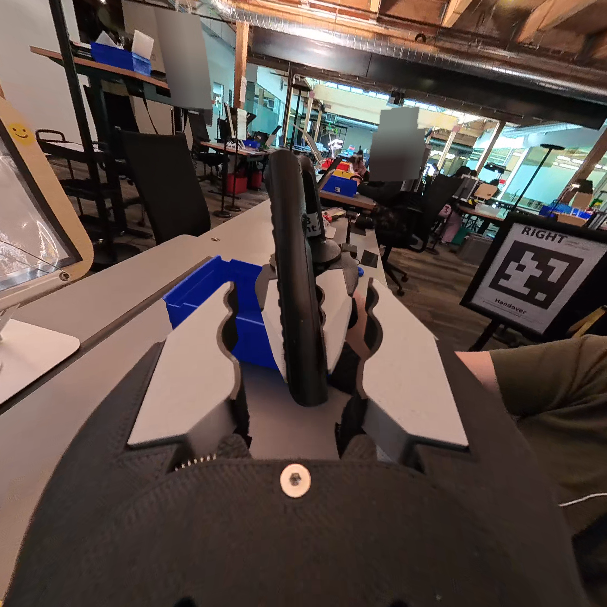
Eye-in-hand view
(1) Distance of the grey table located at x=98, y=312 from the lens?
Solution: Roughly 49.4 cm.
(2) distance from the black remote control located at x=292, y=246 to the point at x=39, y=15?
Solution: Approximately 622.0 cm.
(3) What is the depth value of the point at x=534, y=376?
Solution: About 37.0 cm.
